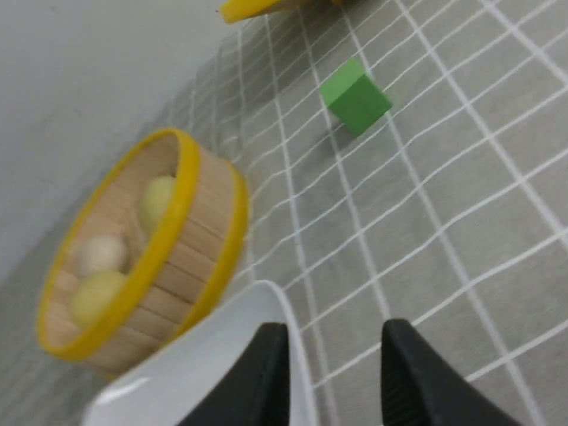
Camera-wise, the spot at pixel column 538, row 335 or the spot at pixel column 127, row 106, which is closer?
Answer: the spot at pixel column 538, row 335
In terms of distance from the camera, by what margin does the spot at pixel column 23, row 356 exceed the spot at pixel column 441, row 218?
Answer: 42.6 centimeters
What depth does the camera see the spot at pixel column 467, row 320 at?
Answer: 24.6 centimeters
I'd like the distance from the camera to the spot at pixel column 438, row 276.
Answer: 27.1 centimeters
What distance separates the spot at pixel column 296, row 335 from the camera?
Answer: 29.6 centimeters
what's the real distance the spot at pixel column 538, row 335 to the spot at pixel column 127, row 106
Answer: 73.1 centimeters
